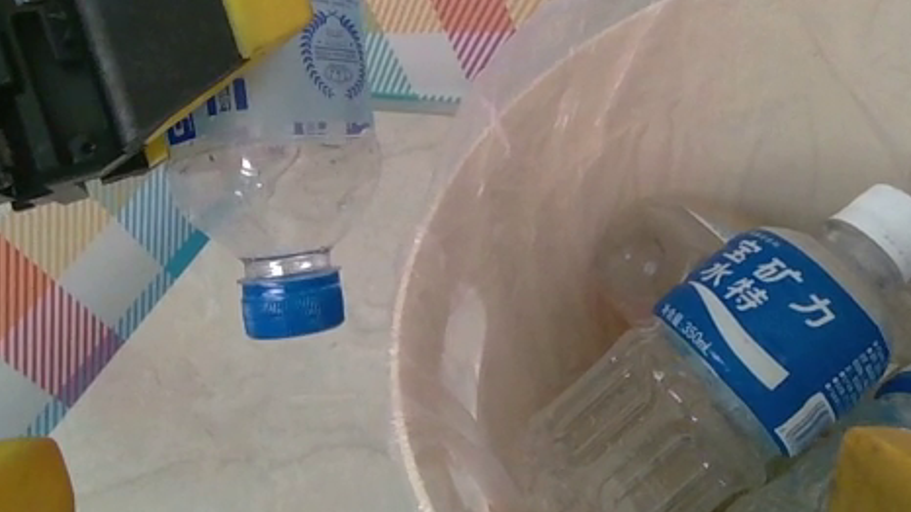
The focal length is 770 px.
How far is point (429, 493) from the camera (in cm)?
19.2
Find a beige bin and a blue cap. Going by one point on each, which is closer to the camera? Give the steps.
Beige bin: pixel (755, 75), depth: about 31.2 cm
Blue cap: pixel (296, 305), depth: about 23.9 cm
Comparison: 23.9 < 31.2
Closer: blue cap
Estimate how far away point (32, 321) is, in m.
0.77
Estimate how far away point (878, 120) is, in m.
0.31
